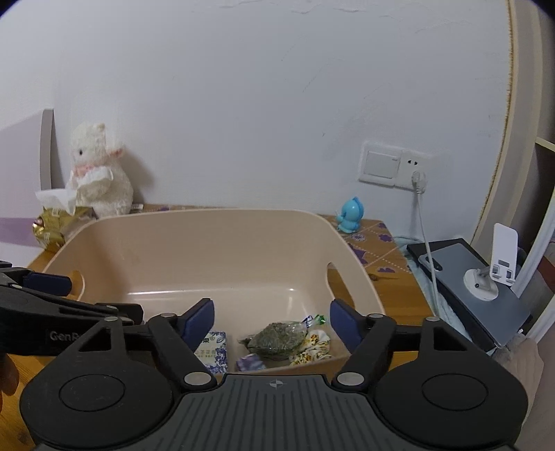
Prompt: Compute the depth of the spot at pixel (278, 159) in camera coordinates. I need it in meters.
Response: 0.494m.

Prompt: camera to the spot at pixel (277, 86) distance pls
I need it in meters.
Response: 0.415m.

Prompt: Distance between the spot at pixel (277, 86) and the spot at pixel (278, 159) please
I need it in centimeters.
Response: 14.7cm.

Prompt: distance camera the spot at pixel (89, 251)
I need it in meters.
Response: 0.241m.

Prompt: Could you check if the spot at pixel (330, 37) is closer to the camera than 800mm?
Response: Yes.

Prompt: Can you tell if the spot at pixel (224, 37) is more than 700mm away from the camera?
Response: No.

